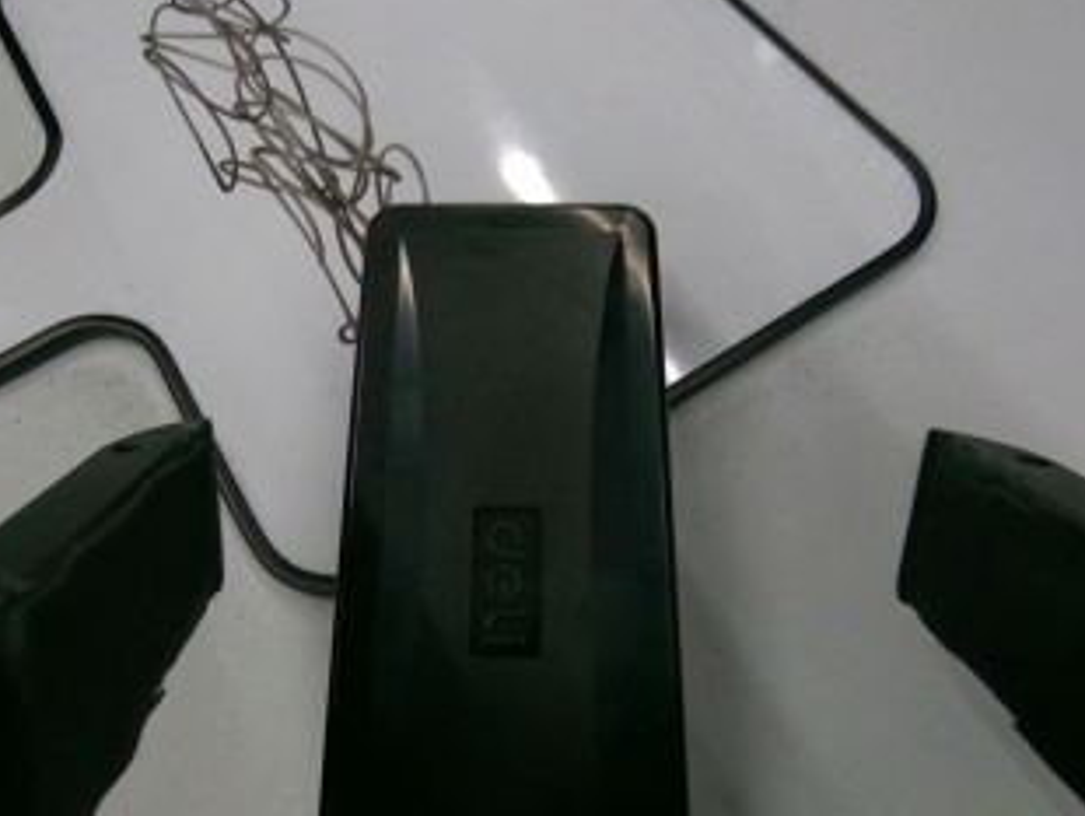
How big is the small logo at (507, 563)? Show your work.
True span ≈ 2.0 cm
Endpoints: (507, 509), (507, 653)
Span in pixels = 653 − 509 = 144 px
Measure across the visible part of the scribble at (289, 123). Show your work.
True span ≈ 4.1 cm
Endpoints: (219, 179), (351, 74)
Span in pixels = √((351 − 219)² + (179 − 74)²) = 169 px
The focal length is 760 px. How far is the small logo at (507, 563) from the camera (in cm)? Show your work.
Depth = focal length × true span / span in pixels = 760 × 2.0 / 144 = 10.6 cm
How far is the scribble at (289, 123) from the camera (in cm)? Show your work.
Depth = focal length × true span / span in pixels = 760 × 4.1 / 169 = 18.4 cm
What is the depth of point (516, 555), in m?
0.109
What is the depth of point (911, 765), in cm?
12.3
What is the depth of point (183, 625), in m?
0.084
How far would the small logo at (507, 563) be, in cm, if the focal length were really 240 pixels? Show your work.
Depth = focal length × true span / span in pixels = 240 × 2.0 / 144 = 3.3 cm
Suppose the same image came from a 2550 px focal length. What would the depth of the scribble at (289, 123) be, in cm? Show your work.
Depth = focal length × true span / span in pixels = 2550 × 4.1 / 169 = 61.9 cm
